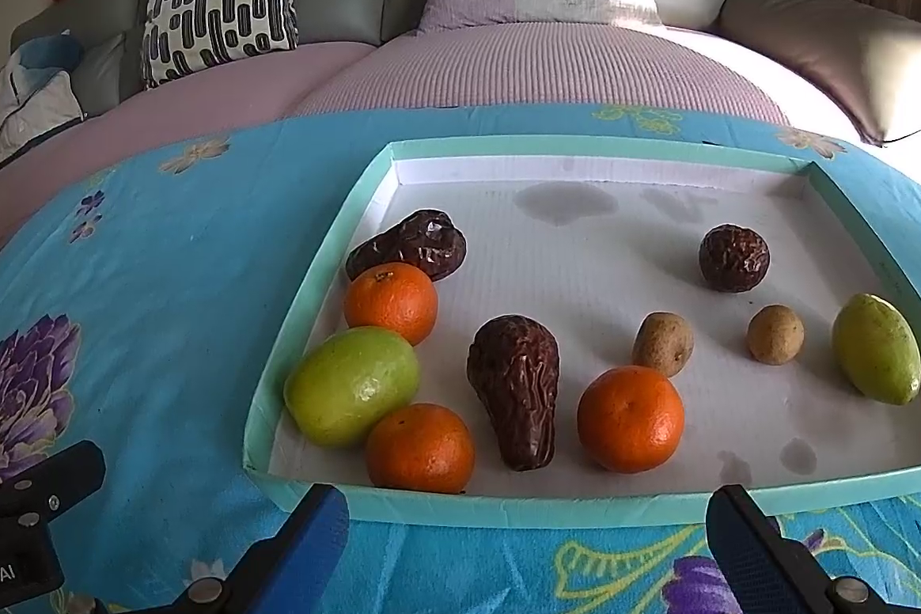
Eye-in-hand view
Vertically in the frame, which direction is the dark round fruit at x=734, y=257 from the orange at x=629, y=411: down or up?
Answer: Up.
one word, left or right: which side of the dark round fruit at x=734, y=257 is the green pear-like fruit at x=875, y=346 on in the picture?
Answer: Right.
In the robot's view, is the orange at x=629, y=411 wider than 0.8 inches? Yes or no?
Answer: Yes.
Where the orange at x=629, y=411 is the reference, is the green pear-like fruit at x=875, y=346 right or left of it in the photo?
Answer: Right.
